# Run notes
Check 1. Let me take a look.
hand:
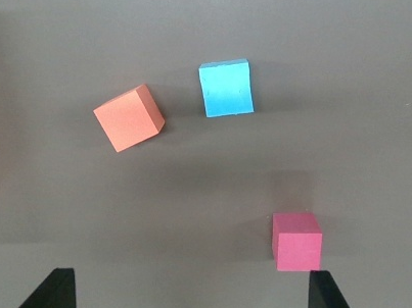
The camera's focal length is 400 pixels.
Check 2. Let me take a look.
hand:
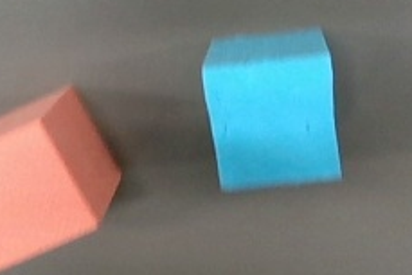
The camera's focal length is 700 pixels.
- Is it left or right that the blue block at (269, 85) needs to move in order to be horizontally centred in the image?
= left
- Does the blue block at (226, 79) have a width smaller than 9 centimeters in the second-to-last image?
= Yes.
